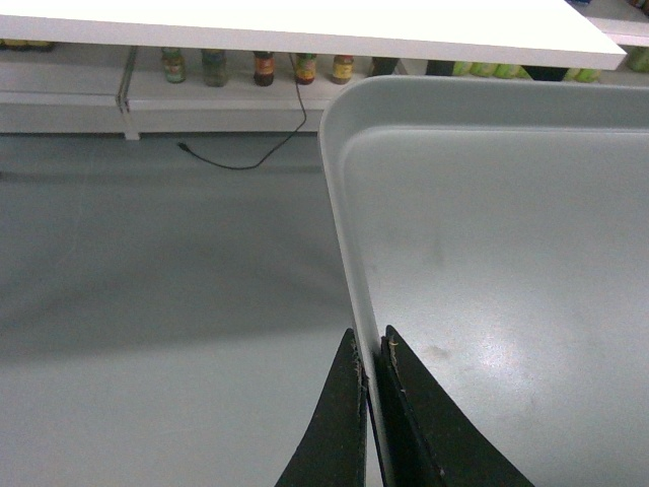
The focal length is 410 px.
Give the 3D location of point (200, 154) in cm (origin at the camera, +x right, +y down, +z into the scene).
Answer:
(-44.1, -32.4, 137.4)

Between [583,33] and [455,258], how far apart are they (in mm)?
594

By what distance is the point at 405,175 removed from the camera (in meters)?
0.145

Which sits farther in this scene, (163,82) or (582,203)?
(163,82)

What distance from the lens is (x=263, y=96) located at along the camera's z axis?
1.317 metres

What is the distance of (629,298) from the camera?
0.126 metres

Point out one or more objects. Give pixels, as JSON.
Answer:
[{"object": "grey floor", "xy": [152, 304]}]

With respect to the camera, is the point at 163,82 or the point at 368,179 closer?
the point at 368,179

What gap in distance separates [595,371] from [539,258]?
36 millimetres

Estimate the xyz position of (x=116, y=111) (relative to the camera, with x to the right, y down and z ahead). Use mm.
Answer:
(-664, -432, 1257)

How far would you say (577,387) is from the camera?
0.357 ft

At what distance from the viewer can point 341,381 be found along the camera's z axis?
0.077 metres

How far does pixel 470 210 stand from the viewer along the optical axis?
0.451ft

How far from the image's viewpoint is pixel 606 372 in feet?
0.372

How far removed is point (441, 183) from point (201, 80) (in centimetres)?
137.9

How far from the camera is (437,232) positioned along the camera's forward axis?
131 mm

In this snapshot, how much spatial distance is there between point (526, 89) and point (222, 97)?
50.08 inches

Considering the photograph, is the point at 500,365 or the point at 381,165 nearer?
the point at 500,365
